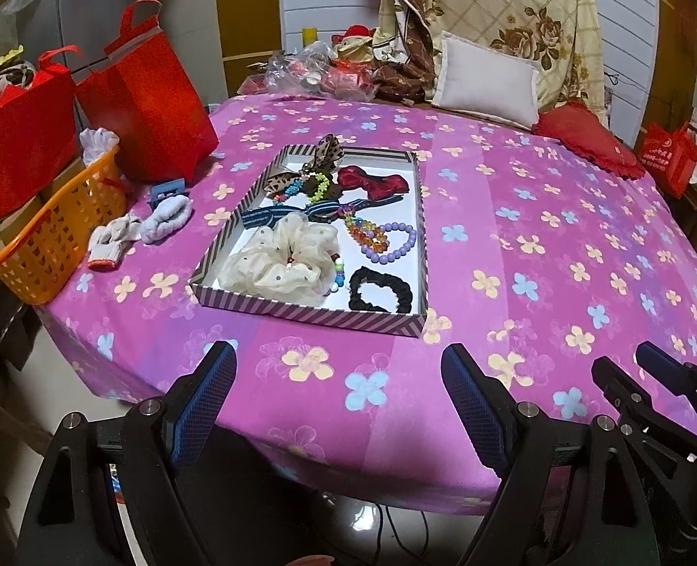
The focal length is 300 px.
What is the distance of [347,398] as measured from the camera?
0.234 m

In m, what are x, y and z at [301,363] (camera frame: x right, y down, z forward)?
(-0.040, 0.071, 0.255)

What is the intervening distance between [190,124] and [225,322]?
344 millimetres

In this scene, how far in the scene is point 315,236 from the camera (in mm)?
297

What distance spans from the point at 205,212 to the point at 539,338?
0.464m

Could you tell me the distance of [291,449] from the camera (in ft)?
0.673

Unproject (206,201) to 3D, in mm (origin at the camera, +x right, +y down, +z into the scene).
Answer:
(-223, -127, 426)

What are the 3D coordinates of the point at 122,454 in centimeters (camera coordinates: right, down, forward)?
(-6.2, 4.9, 5.7)

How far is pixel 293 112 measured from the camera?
71.3 centimetres

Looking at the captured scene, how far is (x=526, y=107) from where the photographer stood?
2.658 ft

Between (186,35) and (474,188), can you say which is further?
(186,35)

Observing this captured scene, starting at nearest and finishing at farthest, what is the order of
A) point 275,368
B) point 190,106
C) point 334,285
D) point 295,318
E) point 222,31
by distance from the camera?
point 275,368 < point 295,318 < point 334,285 < point 190,106 < point 222,31

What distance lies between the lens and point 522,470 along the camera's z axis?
5.3 cm

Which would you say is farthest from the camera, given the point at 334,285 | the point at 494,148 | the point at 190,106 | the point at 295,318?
the point at 494,148

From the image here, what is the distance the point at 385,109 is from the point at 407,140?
23.9 cm

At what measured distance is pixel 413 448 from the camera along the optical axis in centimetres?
20.5

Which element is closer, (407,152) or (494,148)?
(407,152)

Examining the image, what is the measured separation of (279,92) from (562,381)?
1.017 meters

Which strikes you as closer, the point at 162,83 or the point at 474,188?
the point at 162,83

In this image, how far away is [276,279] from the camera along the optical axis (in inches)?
10.69

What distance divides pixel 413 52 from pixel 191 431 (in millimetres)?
1194

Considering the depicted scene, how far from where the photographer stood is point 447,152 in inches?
21.47

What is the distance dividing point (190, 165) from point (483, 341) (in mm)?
498
